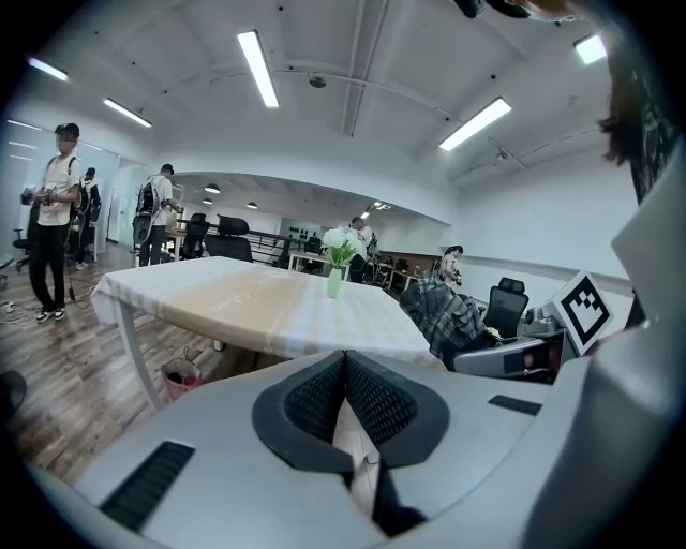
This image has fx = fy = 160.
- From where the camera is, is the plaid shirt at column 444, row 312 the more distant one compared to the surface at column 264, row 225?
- no
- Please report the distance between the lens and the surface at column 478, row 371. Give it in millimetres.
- 122 millimetres
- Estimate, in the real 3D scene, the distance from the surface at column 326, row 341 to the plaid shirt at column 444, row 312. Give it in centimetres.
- 30.1 centimetres
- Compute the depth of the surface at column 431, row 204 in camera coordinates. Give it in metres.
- 3.692 metres
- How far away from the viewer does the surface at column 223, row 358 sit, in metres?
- 1.089 metres
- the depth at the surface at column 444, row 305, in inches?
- 7.0 inches
